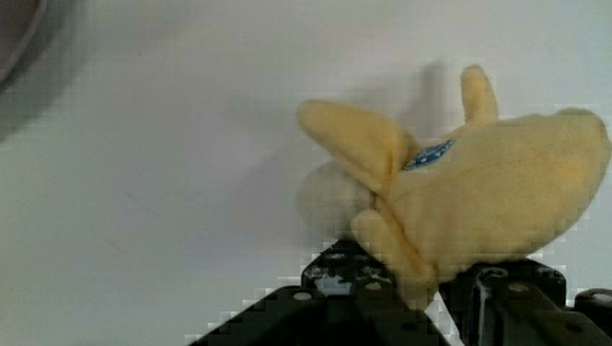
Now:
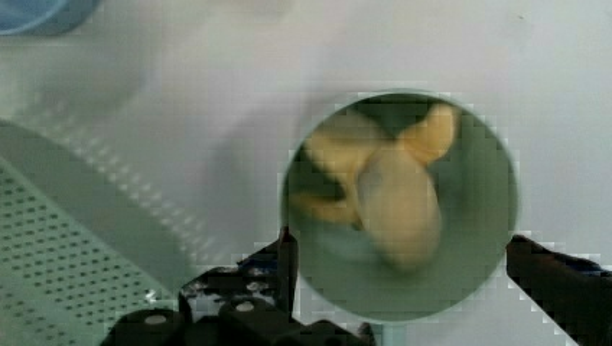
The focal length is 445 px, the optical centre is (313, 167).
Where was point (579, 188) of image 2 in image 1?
out of view
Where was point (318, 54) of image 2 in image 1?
out of view
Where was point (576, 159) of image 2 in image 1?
out of view
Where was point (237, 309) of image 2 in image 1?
on the gripper
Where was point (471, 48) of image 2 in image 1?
out of view
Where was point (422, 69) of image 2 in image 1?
out of view
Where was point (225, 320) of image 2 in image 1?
on the gripper
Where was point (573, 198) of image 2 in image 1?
out of view
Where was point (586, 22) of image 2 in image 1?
out of view
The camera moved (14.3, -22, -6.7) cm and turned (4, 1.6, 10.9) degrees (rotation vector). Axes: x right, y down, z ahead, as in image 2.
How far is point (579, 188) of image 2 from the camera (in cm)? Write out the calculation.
Same point in image 1: out of view, so can't triangulate
Depth by eye ≈ 26.9 cm
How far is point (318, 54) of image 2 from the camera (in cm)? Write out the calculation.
Same point in image 1: out of view, so can't triangulate
Depth by eye ≈ 28.6 cm
